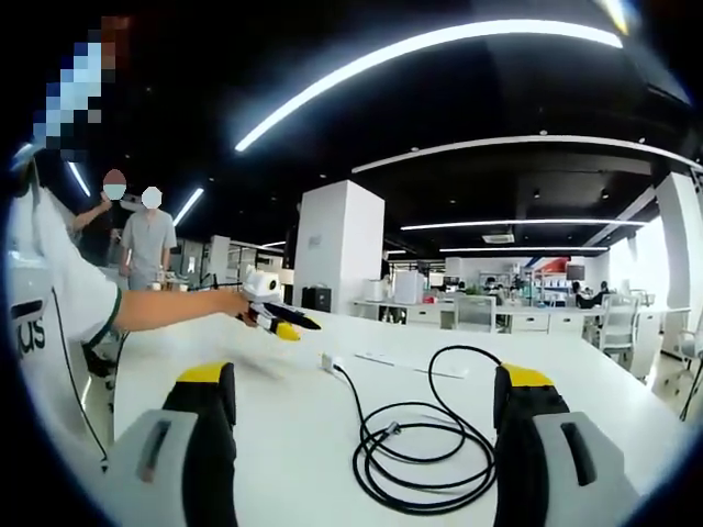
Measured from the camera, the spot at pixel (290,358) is 52 centimetres away.
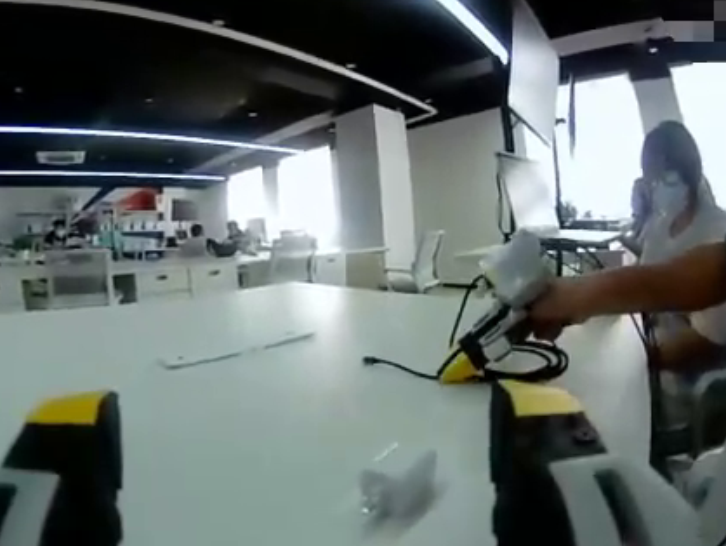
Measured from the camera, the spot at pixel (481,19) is 235 centimetres away.
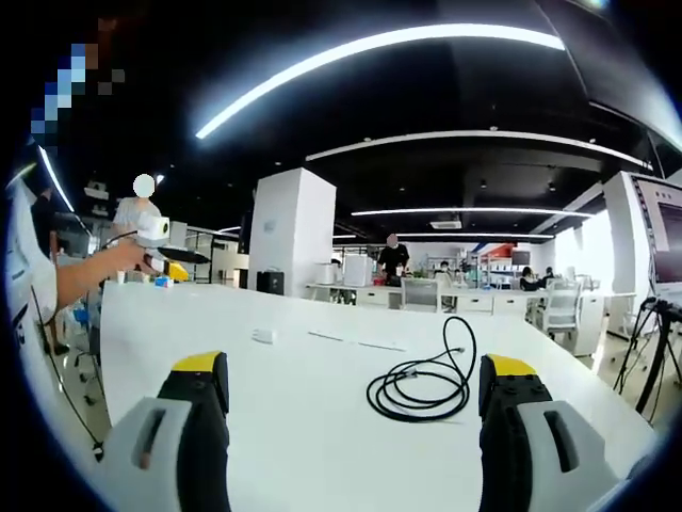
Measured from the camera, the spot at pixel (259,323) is 69 centimetres away.
